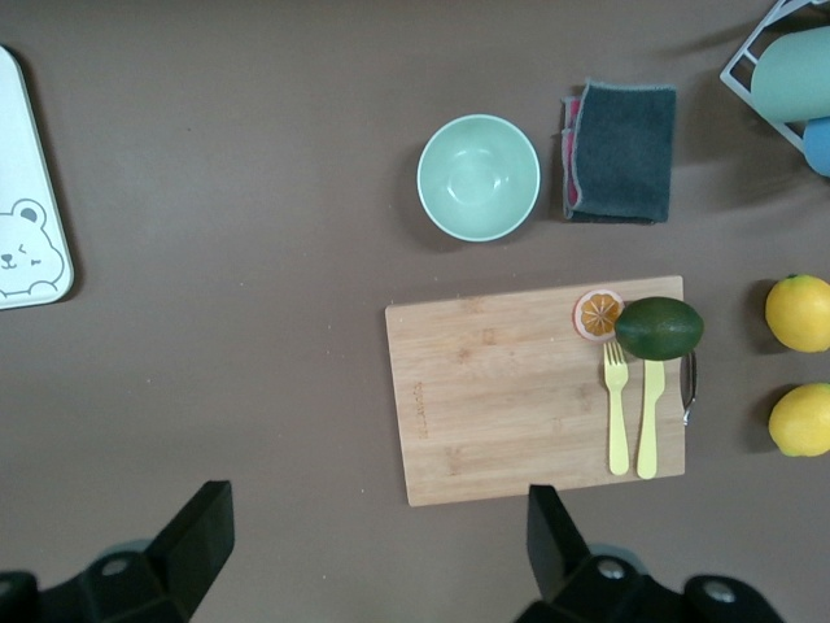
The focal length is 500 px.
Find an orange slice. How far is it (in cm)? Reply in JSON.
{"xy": [598, 310], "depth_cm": 54.6}
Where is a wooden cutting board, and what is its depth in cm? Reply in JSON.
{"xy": [502, 396], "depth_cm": 56.5}
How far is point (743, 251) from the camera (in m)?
0.555
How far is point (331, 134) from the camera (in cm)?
52.8
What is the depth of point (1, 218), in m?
0.533
